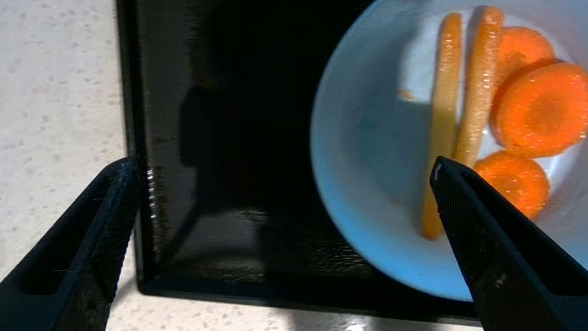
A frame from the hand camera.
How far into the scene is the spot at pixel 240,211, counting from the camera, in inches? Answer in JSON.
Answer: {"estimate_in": 8.5}
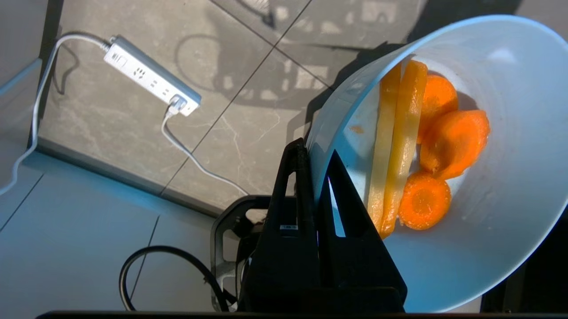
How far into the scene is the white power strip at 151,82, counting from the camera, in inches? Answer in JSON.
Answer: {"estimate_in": 25.2}
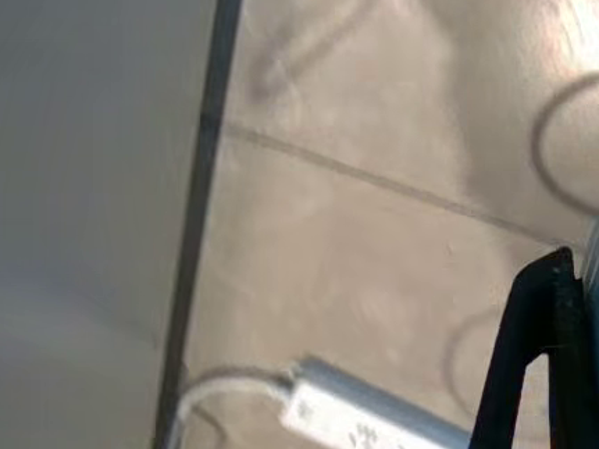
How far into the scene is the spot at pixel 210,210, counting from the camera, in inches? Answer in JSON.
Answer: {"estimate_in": 28.8}
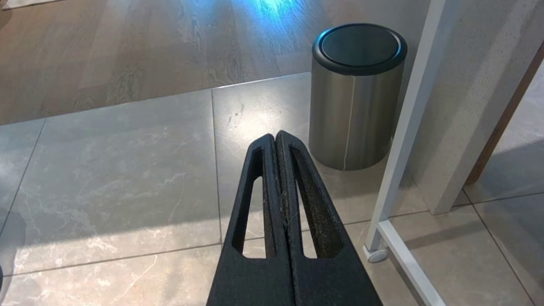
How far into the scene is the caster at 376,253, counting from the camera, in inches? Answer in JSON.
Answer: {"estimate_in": 29.4}
